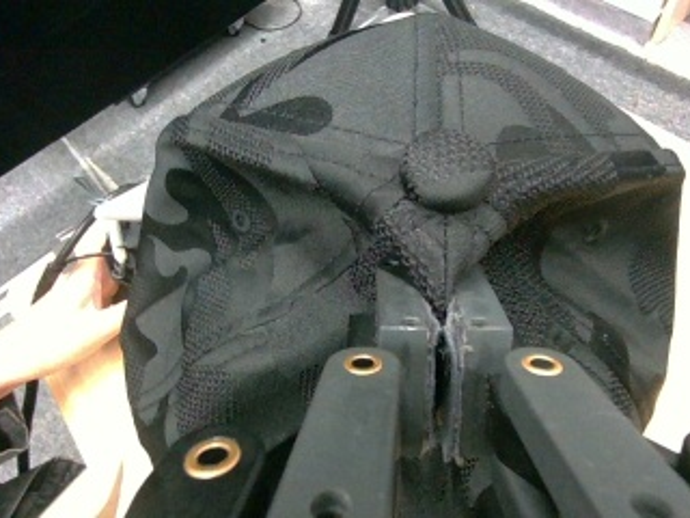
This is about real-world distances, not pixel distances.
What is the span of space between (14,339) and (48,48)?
121.6 centimetres

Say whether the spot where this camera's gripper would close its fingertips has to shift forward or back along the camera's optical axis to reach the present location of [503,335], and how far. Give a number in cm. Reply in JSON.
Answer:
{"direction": "back", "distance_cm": 3.4}

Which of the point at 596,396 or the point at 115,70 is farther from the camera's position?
the point at 115,70

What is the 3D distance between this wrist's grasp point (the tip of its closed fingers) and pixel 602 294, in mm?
57

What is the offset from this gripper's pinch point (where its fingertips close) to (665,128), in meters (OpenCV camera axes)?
(0.814, -0.346, 1.036)

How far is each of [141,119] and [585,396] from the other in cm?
172.3

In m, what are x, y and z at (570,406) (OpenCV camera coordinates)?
(0.030, 0.020, 0.060)

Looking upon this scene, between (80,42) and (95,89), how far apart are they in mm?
146

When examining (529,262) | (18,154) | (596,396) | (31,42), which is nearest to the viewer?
(596,396)

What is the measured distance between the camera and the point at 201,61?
1654mm

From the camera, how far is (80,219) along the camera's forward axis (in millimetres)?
1419

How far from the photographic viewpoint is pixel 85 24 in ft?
4.319

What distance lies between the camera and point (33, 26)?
1241 mm

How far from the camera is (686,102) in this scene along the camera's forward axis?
1173 mm

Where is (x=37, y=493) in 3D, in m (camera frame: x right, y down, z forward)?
(-0.334, 0.256, 0.538)

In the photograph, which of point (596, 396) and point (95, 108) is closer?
point (596, 396)

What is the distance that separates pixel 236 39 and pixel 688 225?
1622mm

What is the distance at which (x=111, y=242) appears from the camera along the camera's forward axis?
0.393 m

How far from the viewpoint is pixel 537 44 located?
137.4 centimetres

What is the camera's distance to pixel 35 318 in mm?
392

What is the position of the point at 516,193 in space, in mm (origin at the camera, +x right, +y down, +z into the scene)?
(37, -14, 98)

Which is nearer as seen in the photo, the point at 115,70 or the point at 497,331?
the point at 497,331

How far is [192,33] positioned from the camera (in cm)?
153.4

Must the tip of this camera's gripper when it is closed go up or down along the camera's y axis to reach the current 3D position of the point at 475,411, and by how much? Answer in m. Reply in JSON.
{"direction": "down", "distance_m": 0.020}

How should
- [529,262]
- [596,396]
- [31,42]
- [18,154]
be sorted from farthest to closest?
[18,154], [31,42], [529,262], [596,396]

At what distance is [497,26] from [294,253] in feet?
5.197

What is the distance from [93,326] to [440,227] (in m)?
0.371
